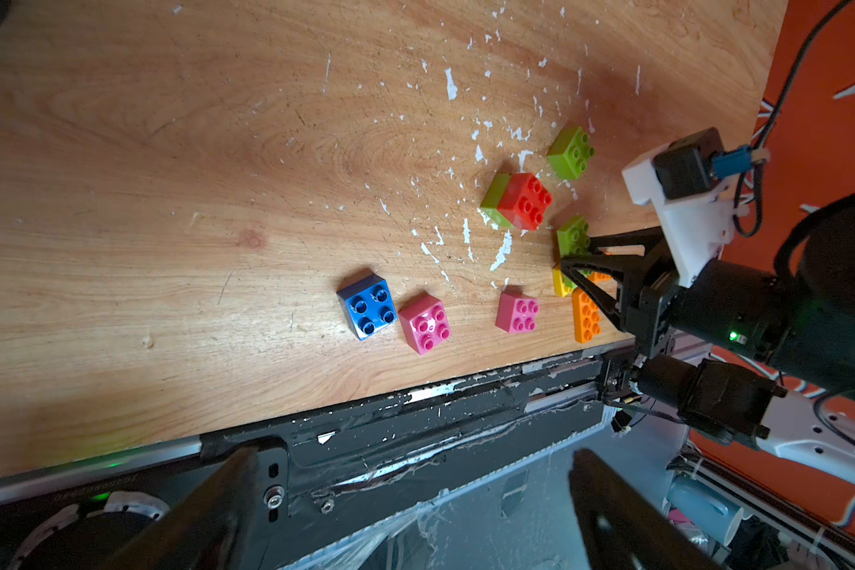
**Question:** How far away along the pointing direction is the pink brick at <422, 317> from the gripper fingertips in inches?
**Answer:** 5.8 inches

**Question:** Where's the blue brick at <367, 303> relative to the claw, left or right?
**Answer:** left

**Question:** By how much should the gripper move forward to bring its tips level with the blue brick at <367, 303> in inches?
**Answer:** 5.0 inches

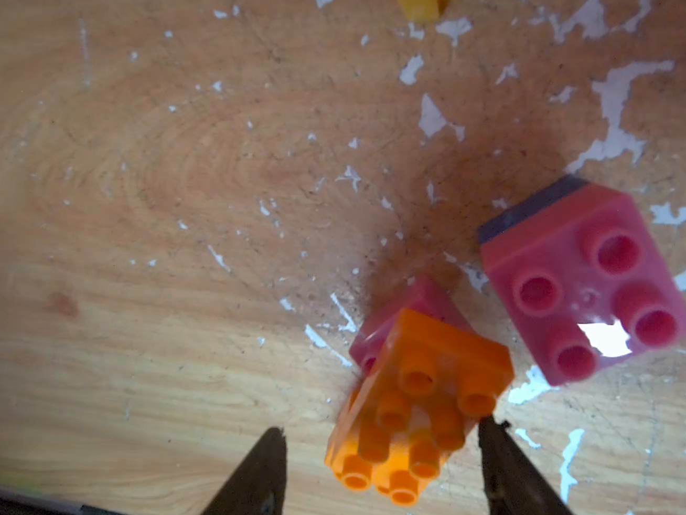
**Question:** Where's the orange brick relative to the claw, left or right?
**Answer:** right

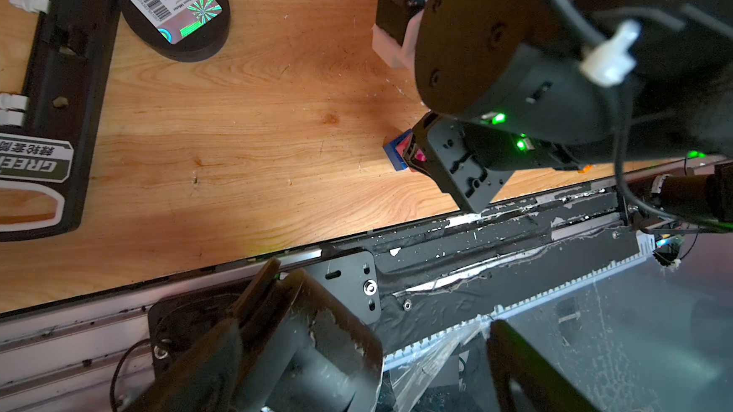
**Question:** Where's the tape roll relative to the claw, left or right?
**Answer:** left

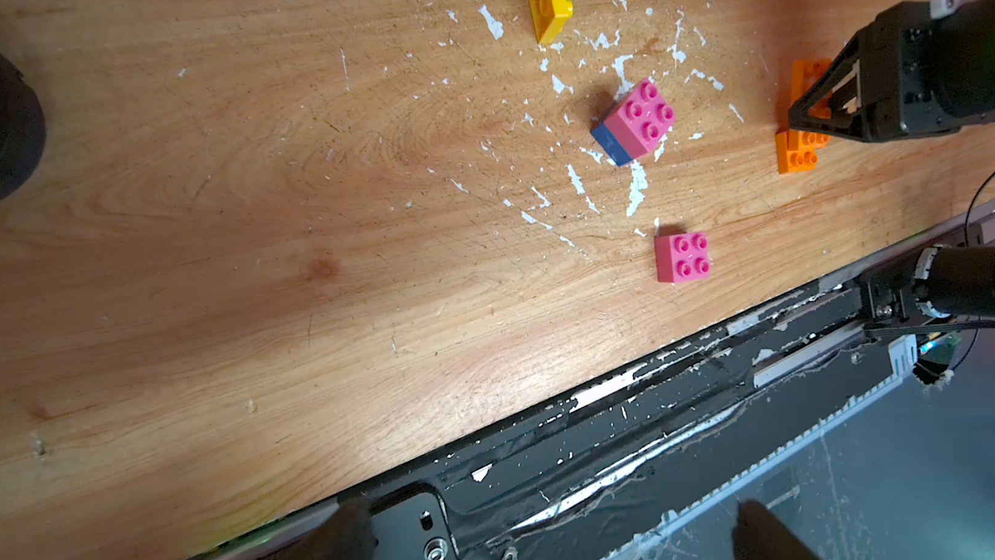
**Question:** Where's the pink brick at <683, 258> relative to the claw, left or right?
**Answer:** right

